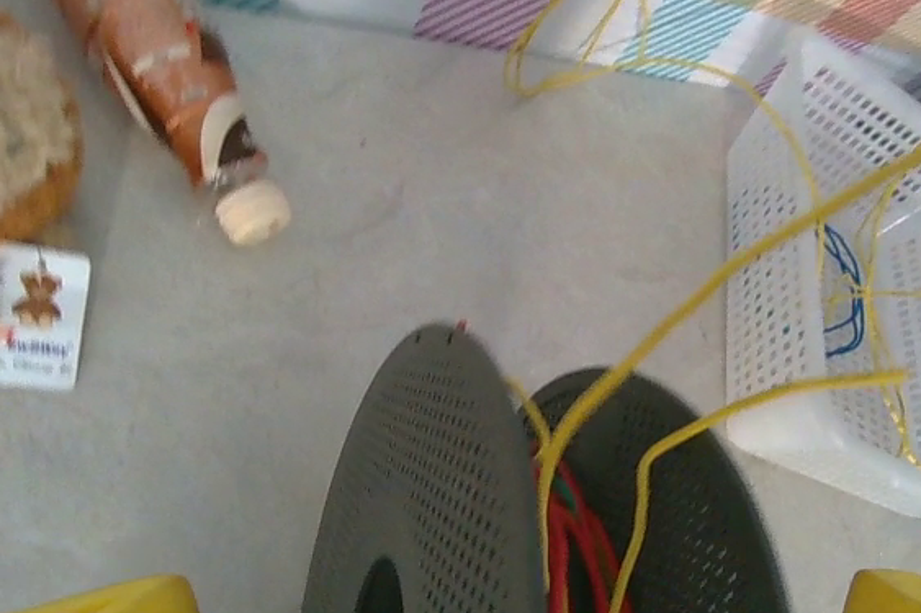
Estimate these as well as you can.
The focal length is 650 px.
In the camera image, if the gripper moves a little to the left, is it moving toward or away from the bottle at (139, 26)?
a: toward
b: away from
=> a
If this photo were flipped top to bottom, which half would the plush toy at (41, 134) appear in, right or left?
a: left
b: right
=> a
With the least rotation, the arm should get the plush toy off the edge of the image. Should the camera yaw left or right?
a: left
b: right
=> b
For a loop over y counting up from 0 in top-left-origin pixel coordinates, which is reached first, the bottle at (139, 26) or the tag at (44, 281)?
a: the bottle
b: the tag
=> a
